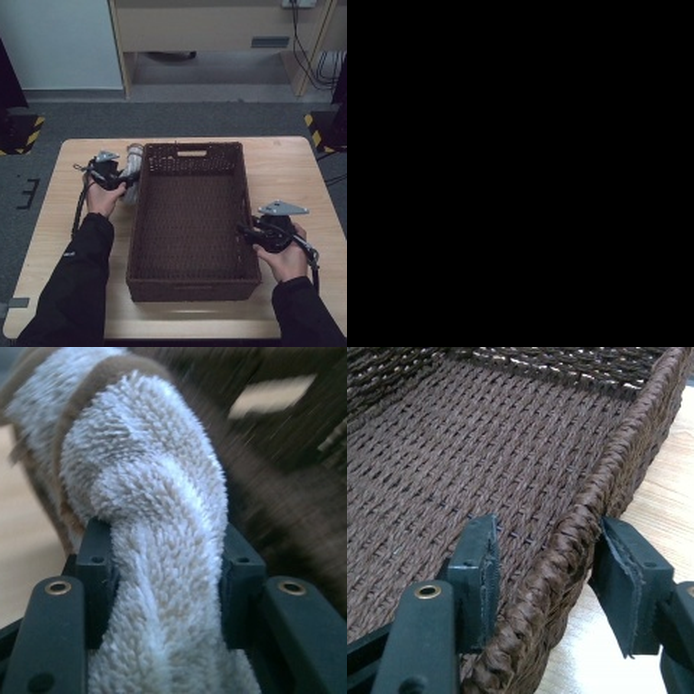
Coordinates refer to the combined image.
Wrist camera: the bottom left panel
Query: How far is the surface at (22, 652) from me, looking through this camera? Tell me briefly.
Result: The distance from the camera to the surface at (22, 652) is 2.0 in.
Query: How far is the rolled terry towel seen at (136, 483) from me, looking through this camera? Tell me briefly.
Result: The distance from the camera to the rolled terry towel seen at (136, 483) is 3.3 in.
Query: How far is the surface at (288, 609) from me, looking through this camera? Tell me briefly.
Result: The distance from the camera to the surface at (288, 609) is 2.7 in.
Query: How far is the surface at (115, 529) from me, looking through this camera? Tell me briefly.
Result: The distance from the camera to the surface at (115, 529) is 3.4 in.
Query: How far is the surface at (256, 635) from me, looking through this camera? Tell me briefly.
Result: The distance from the camera to the surface at (256, 635) is 3.2 in.
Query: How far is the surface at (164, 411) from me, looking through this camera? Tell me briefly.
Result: The distance from the camera to the surface at (164, 411) is 3.4 in.
